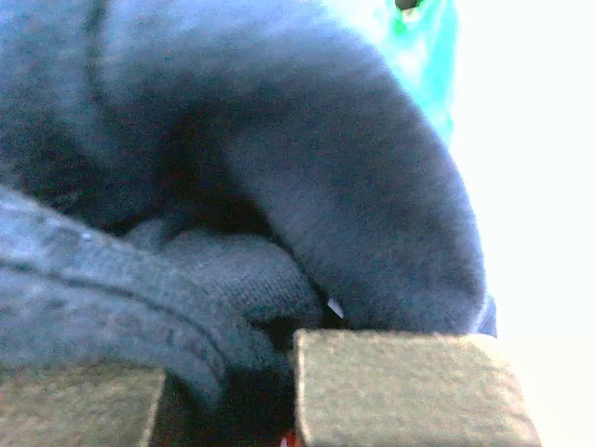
Is the spot at pixel (372, 223) nearer the camera than the spot at pixel (568, 261) is?
=> Yep
Determine the distance from the spot at pixel (144, 418) to the spot at pixel (531, 330).
=> ~67.8 centimetres
Range to the spot at pixel (361, 199)?
=> ~7.0 centimetres
The spot at pixel (364, 176) further away than the spot at pixel (531, 330)?
=> Nope
Which one is closer to the lens, the spot at pixel (442, 323) or the spot at pixel (144, 418), in this image?
=> The spot at pixel (144, 418)
